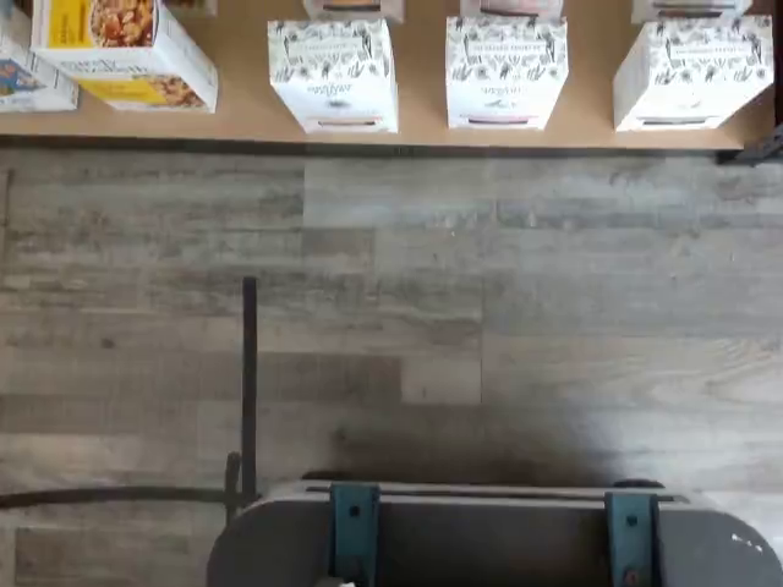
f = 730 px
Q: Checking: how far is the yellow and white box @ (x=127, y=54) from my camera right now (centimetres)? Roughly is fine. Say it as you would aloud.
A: seventy-seven centimetres
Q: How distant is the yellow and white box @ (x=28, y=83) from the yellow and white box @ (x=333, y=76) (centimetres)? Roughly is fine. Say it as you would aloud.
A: forty-one centimetres
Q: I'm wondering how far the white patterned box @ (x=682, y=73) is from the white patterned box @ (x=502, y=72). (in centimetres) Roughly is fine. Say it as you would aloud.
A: eighteen centimetres
